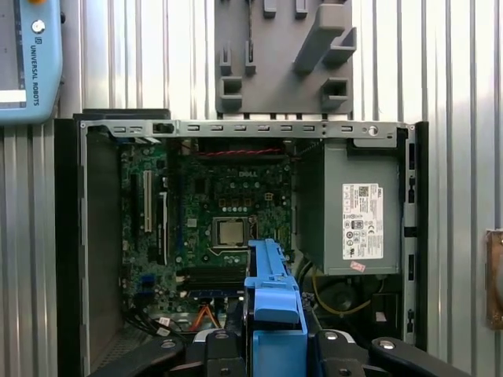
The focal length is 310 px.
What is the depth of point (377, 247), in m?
0.318
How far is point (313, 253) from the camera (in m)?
0.364
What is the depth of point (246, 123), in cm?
29.5
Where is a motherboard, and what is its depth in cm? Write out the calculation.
Pixel: (194, 207)
Edge pixels: (122, 229), (290, 227)
Size in pixels = √((290 − 122)² + (229 − 227)²) = 168 px
Actual size ≈ 24.1 cm
Depth = focal length × actual size ÷ size in pixels = 310 × 24.1 ÷ 168 = 44.5 cm
